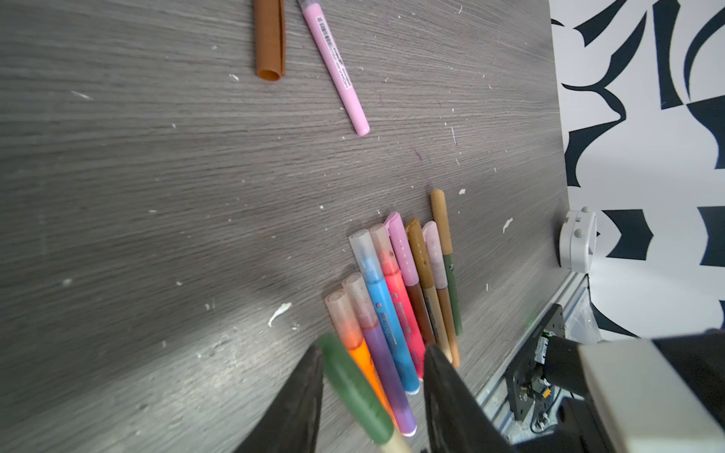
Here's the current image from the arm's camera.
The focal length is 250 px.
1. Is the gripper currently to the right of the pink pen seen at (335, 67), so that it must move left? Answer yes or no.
Yes
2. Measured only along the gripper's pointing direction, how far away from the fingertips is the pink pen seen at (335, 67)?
13 cm in the pointing direction.
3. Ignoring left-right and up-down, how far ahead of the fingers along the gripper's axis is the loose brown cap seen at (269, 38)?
It's 11 cm.
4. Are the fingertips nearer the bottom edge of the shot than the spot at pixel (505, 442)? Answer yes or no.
No.
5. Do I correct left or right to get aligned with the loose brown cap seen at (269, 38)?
The answer is left.
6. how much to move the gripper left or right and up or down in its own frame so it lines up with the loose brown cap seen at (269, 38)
Move the gripper 6 cm left and 11 cm up.
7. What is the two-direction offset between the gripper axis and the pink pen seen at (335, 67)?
Aligning the claw with the pink pen seen at (335, 67) in the gripper frame takes 2 cm left and 10 cm up.
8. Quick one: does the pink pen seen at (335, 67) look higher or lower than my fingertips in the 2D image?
In the 2D image, the pink pen seen at (335, 67) appears higher than the fingertips.
